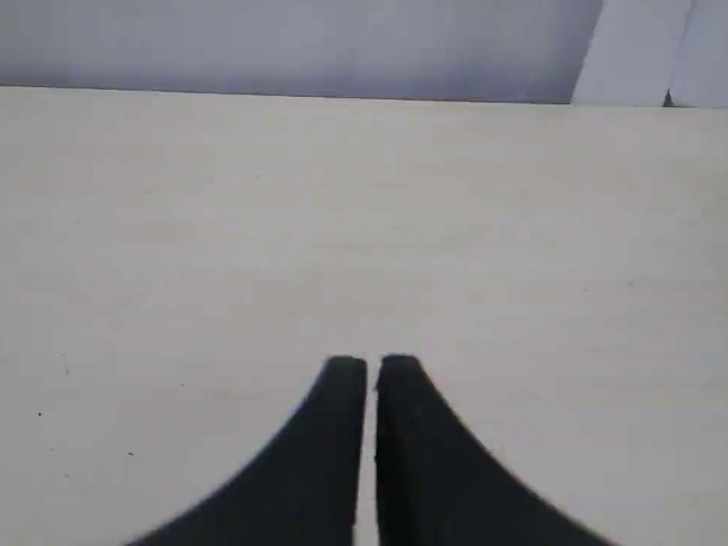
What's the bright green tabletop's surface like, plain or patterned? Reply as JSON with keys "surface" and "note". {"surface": "mostly plain with a few small dark specks", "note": "the tabletop is pale off-white, not bright green"}
Say which is more distant from the camera: the spot at (227, 177) or the pale wall at (254, 45). the pale wall at (254, 45)
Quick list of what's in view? A pale tabletop with a few dark specks, two dark gripper fingers, and a pale greyish background behind the table.
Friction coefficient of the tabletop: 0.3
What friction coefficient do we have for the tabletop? The tabletop's friction coefficient is given as 0.3.
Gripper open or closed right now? Closed, or very nearly
